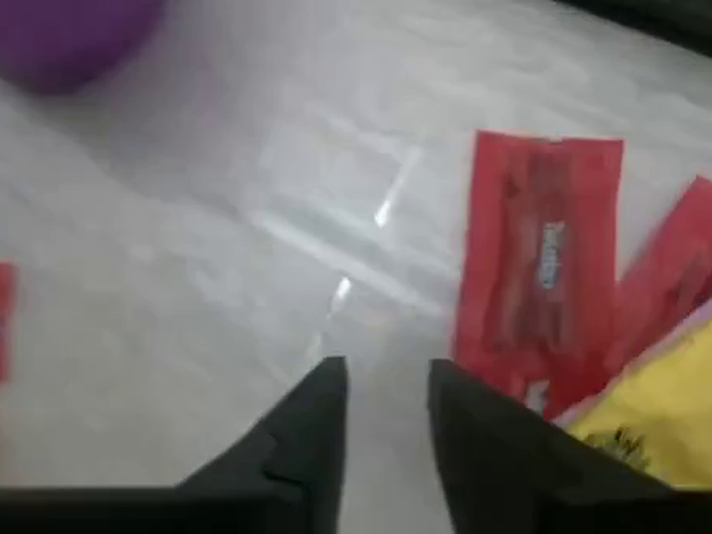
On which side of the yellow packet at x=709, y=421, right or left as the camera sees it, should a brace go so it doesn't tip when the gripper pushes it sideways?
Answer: Right.
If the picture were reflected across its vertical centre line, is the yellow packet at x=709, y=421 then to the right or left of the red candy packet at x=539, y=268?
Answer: Left.
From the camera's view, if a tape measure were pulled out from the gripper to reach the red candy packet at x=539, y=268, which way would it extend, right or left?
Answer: Right.
